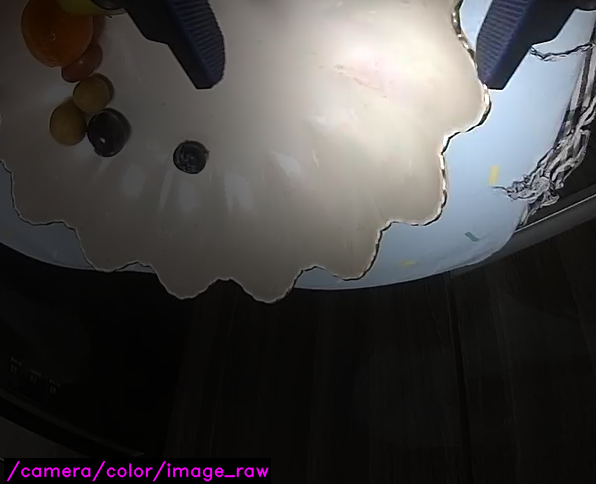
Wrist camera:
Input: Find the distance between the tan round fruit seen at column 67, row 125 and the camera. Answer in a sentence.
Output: The tan round fruit seen at column 67, row 125 sits 226 mm from the camera.
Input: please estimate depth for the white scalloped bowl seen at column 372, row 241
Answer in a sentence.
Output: From where the picture was taken, the white scalloped bowl seen at column 372, row 241 is about 230 mm away.
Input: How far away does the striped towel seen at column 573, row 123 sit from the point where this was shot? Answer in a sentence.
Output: From the viewpoint of this photo, the striped towel seen at column 573, row 123 is 210 mm away.
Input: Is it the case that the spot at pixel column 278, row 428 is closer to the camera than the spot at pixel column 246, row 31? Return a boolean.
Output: false
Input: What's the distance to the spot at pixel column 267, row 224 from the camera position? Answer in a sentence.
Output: The distance between the lens and the spot at pixel column 267, row 224 is 266 mm.
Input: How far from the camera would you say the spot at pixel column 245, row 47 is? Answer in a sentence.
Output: The range from the camera to the spot at pixel column 245, row 47 is 207 mm.
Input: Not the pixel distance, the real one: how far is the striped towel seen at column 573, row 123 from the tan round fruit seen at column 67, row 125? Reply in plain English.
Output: Straight-line distance, the striped towel seen at column 573, row 123 to the tan round fruit seen at column 67, row 125: 308 mm.
